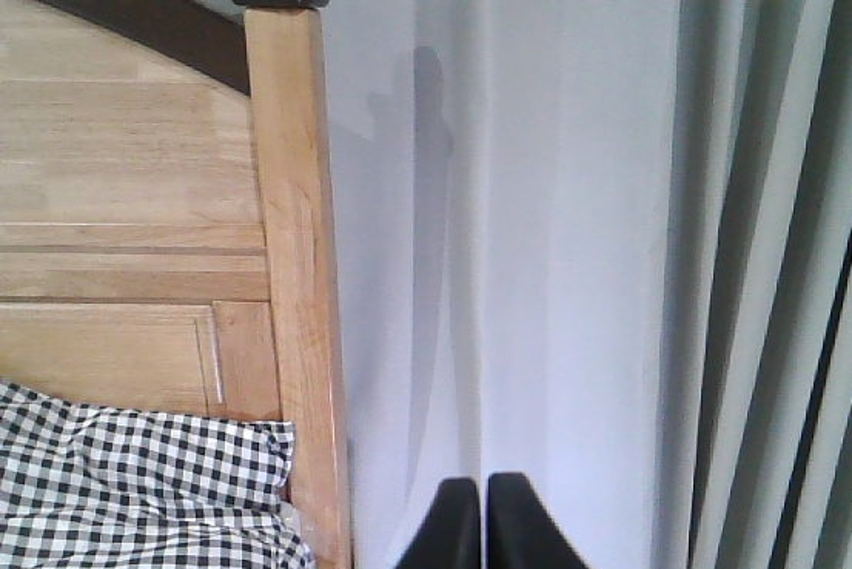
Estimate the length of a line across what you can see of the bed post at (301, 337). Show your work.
Actual span ≈ 7.0 cm
Endpoints: (273, 339), (338, 335)
Span in the image = √((338 − 273)² + (339 − 335)²) = 65 px
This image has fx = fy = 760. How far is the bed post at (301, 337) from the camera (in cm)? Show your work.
Depth = focal length × actual span / span in the image = 760 × 7.0 / 65 = 81.8 cm
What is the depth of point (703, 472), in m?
1.133
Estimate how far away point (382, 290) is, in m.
0.954
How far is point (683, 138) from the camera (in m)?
0.942
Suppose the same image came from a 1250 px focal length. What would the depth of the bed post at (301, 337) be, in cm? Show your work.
Depth = focal length × actual span / span in the image = 1250 × 7.0 / 65 = 134.6 cm
